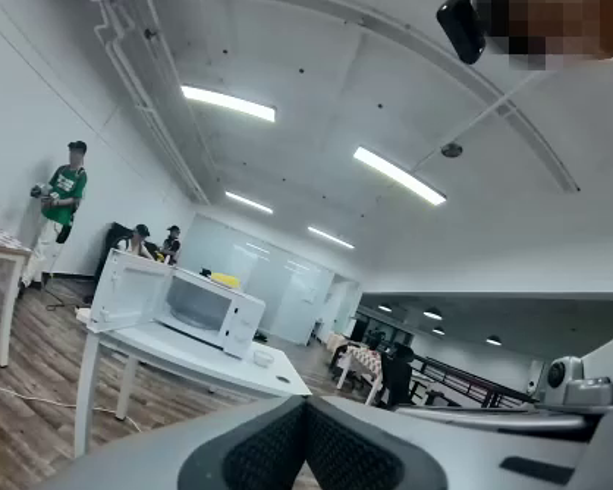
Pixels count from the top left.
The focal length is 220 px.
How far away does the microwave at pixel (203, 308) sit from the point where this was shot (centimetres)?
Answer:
105.1 centimetres
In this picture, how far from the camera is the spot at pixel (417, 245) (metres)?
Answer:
4.599 metres
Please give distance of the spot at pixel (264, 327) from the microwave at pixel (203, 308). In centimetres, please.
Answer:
461.8 centimetres
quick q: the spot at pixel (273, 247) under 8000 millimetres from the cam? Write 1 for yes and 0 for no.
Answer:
1
